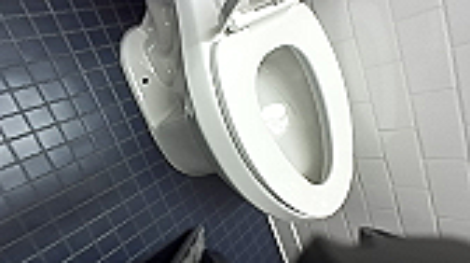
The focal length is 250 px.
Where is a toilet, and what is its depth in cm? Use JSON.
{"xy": [228, 62], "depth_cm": 39.7}
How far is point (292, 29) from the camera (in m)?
0.51
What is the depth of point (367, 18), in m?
0.53
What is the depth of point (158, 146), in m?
0.79
